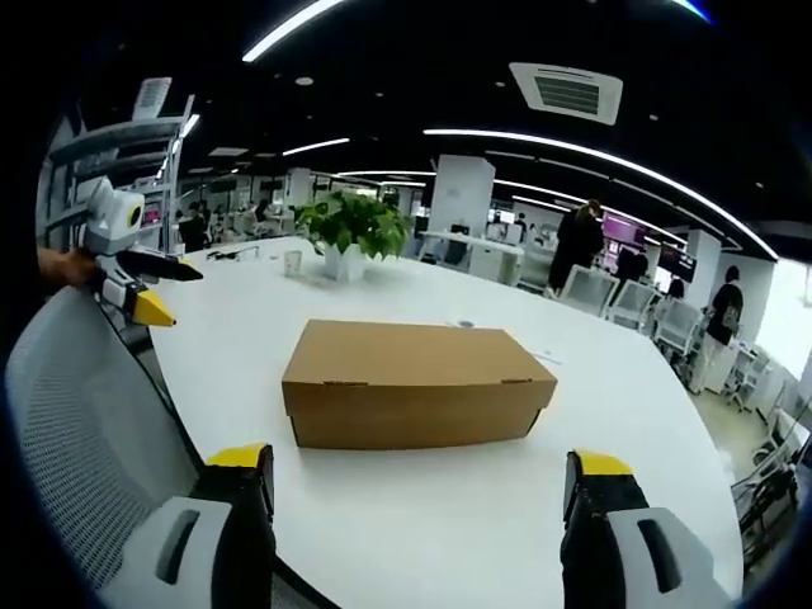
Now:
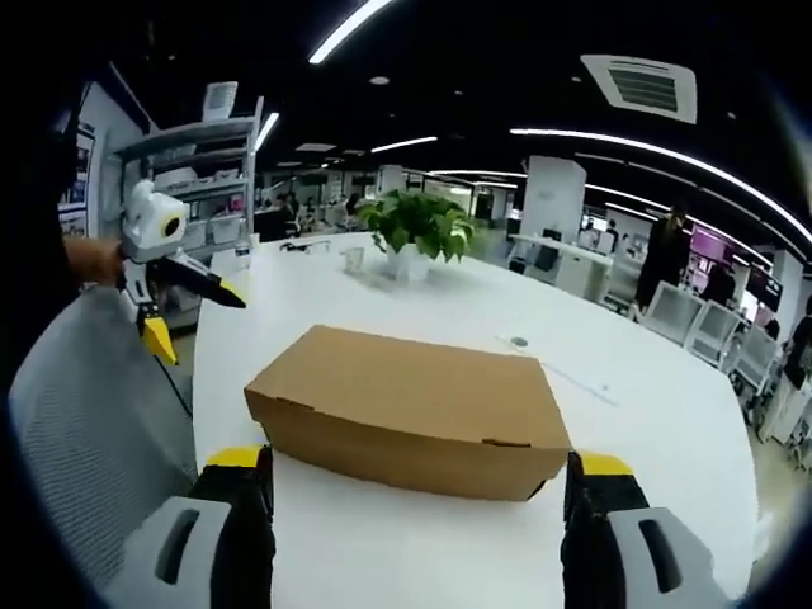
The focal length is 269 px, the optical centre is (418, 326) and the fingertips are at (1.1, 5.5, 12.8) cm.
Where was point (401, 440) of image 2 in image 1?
[435, 395]
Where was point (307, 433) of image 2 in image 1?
[348, 413]
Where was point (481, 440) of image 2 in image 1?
[499, 381]
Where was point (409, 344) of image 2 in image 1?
[400, 326]
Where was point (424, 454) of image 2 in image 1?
[451, 405]
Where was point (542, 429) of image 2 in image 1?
[532, 370]
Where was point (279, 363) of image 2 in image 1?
[298, 355]
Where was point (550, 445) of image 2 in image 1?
[542, 378]
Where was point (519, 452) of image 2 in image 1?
[523, 387]
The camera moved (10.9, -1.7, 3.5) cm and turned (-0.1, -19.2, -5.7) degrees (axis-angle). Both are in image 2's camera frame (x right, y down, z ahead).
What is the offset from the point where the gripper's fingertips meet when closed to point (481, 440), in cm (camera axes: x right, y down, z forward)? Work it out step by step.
In image 1: (499, 381)
Lens distortion: small
Without the rotation = (499, 381) rotated by (0.1, 19.2, 5.7) degrees = (605, 404)
Disparity in x = 605 − 481 = 124 px
Pixels from centre = 605 − 418 = 187 px
Depth = (focal length × move right − pixels from centre × move ahead) ÷ disparity = (269 × 10.9 − 187 × 3.5) ÷ 124 = (2932.1 − 654.5) ÷ 124 = 2277.6 ÷ 124 = 18.4 cm
Right of the camera ≈ 4.7 cm
Down from the camera ≈ 8.6 cm
Offset = (right, down, depth) − fingertips = (4.7, 8.6, 18.4) − (1.1, 5.5, 12.8) = (3.6, 3.1, 5.6) cm
Is that point where the fingertips would close? no
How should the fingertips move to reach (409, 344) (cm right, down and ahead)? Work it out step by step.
In image 1: (400, 326)
Lens distortion: small
Without the rotation = (400, 326) rotated by (0.1, 19.2, 5.7) degrees = (492, 328)
Disparity in x = 492 − 409 = 83 px
Pixels from centre = 492 − 418 = 74 px
Depth = (focal length × move right − pixels from centre × move ahead) ÷ disparity = (269 × 10.9 − 74 × 3.5) ÷ 83 = (2932.1 − 259) ÷ 83 = 2673.1 ÷ 83 = 32.2 cm
Right of the camera = (x − centre x) × depth ÷ focal length = (409 − 418) × 32.2 ÷ 269 = -1.1 cm
Down from the camera = (y − centre y) × depth ÷ focal length = (344 − 326) × 32.2 ÷ 269 = 2.2 cm
Offset = (right, down, depth) − fingertips = (-1.1, 2.2, 32.2) − (1.1, 5.5, 12.8) = (-2.2, -3.3, 19.4) cm
Is that point where the fingertips would close? no
